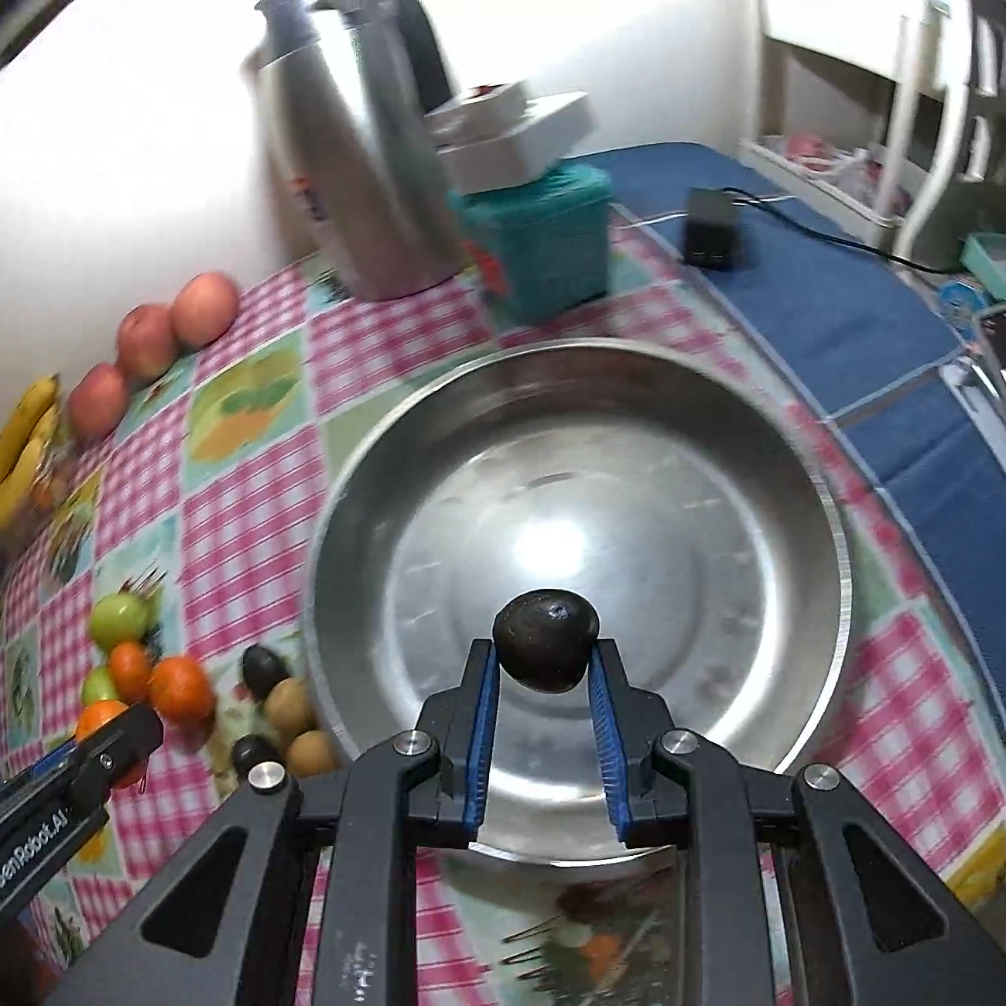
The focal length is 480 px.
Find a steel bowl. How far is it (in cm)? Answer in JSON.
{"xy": [462, 480], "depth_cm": 23.7}
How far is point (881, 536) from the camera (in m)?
0.19
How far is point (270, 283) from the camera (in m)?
0.37
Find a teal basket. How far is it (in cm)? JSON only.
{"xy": [540, 233], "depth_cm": 21.7}
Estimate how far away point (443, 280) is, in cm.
31.6
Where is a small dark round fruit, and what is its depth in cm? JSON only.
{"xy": [546, 639], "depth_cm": 11.2}
